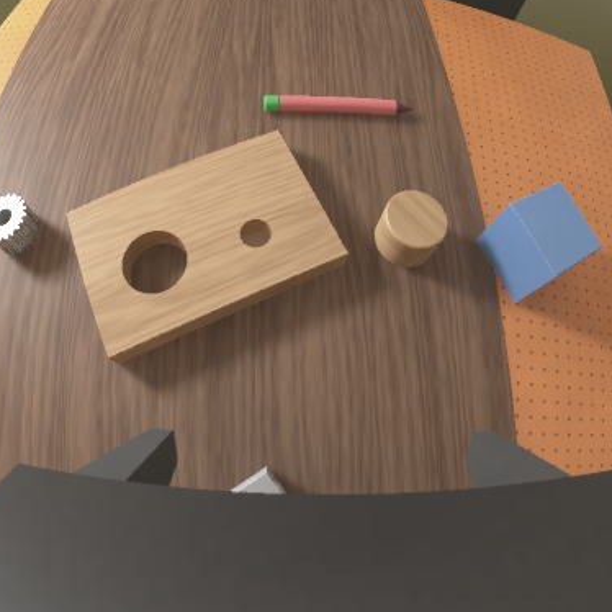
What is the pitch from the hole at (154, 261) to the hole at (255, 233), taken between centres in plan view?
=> approximately 52mm
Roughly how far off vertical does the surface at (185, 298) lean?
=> approximately 90 deg
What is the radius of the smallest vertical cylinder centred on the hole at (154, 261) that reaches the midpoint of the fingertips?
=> approximately 114mm
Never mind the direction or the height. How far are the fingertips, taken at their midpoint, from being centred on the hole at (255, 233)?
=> approximately 105mm
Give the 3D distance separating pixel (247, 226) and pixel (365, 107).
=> approximately 112mm
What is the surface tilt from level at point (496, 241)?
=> approximately 90 deg
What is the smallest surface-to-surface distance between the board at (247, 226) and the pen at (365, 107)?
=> approximately 25mm
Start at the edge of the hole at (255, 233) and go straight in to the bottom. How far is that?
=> approximately 9mm
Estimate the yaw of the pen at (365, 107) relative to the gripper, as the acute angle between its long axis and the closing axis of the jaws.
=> approximately 5 deg
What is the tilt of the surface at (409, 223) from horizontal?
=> approximately 0 deg
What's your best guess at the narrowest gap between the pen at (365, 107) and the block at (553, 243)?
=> approximately 95mm
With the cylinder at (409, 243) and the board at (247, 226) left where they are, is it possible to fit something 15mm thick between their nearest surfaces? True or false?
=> true
